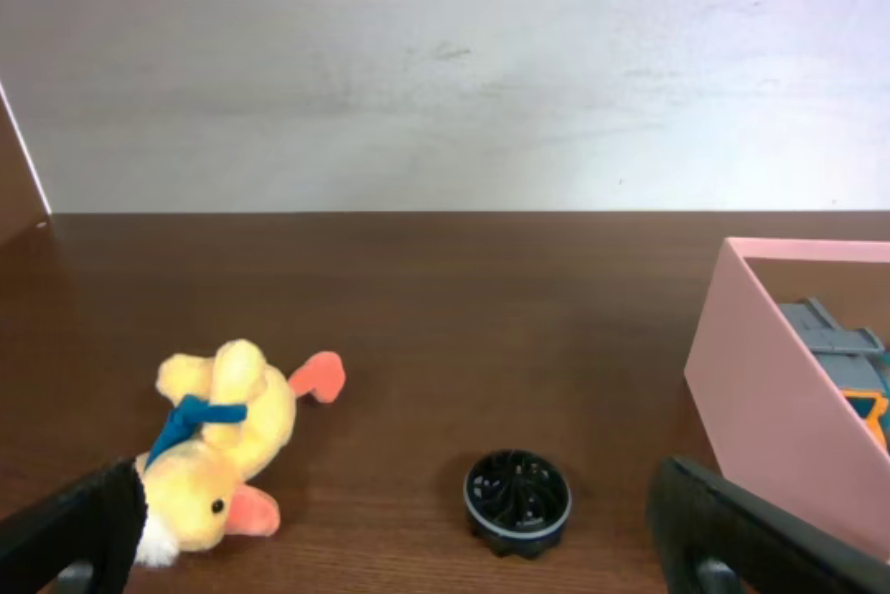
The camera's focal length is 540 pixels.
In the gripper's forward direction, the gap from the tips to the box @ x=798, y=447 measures 0.101 meters.
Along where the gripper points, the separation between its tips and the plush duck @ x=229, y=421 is 0.137 meters.
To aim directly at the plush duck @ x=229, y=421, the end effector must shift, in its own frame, down.
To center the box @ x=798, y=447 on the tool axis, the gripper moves 0.167 meters to the right and 0.081 meters down.
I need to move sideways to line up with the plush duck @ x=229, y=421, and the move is 0.083 meters to the left.
